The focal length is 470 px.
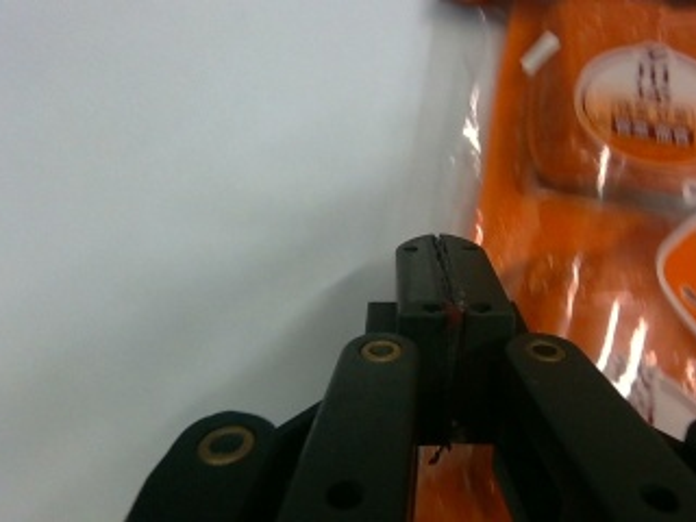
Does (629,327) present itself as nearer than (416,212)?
Yes

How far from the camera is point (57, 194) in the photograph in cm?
15.0

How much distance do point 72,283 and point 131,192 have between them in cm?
3.1

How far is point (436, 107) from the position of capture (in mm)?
142

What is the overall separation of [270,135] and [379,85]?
0.122 feet

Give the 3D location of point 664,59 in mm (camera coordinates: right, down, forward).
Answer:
(75, -48, 105)

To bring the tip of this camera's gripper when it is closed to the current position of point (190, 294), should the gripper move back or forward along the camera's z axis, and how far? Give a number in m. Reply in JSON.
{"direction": "forward", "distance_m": 0.020}

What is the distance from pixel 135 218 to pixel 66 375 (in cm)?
4.6

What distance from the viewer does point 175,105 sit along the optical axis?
0.155 meters

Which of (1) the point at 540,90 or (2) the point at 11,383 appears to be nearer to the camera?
(1) the point at 540,90

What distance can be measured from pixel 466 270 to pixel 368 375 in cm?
3.0

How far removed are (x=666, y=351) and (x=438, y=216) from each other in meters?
0.063

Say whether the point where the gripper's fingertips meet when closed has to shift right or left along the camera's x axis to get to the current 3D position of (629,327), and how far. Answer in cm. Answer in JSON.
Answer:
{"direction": "right", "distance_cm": 3.7}

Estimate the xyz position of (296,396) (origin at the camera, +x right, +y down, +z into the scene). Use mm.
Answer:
(-12, 34, 119)

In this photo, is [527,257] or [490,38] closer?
[527,257]

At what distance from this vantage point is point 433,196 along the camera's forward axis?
0.130 m

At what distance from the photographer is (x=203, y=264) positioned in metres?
0.135

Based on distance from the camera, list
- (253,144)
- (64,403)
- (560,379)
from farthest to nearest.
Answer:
(253,144), (64,403), (560,379)

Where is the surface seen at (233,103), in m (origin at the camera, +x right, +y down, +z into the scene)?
(-0.036, -0.050, 0.153)

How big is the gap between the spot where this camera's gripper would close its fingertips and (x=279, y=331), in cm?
4.1

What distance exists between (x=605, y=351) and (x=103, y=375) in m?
0.121

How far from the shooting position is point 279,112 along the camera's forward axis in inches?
5.87

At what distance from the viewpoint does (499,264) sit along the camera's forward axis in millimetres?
100

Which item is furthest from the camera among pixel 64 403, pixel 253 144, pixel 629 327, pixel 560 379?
pixel 253 144

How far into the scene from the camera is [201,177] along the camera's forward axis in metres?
0.145

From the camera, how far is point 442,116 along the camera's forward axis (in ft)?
0.459

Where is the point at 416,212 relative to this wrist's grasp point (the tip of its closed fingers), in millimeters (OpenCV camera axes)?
(-1, -21, 19)
